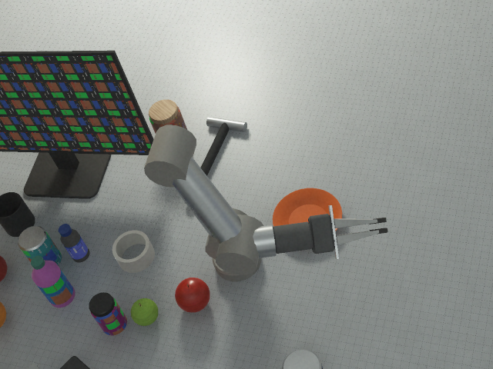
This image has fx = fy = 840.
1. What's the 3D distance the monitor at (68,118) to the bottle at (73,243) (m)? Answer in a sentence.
The 3D distance between the monitor at (68,118) and the bottle at (73,243) comes to 0.31 metres.
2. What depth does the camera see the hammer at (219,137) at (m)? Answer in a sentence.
From the viewpoint of this photo, the hammer at (219,137) is 2.24 metres away.
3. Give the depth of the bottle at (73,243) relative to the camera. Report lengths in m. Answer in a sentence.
The distance from the camera to the bottle at (73,243) is 2.05 metres.
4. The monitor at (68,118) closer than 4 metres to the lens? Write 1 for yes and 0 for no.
1
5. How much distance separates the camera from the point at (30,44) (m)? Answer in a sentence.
The point at (30,44) appears at a camera distance of 2.68 metres.
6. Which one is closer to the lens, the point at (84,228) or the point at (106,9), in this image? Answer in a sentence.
In the depth comparison of the point at (84,228) and the point at (106,9), the closer one is the point at (84,228).
